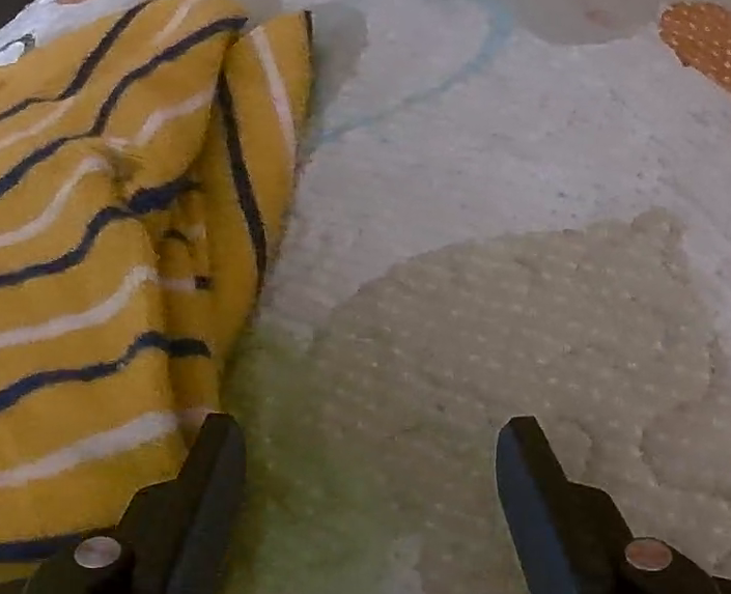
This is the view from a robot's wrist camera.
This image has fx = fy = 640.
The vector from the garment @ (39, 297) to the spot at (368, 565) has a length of 10.6 cm.
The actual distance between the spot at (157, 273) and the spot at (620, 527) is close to 12.2 cm.
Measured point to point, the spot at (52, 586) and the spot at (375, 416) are 9.6 cm apart.
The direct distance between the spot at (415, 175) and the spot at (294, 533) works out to 10.8 cm.
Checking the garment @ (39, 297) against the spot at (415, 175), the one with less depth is the garment @ (39, 297).
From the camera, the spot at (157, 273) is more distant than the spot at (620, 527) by 7.3 cm.
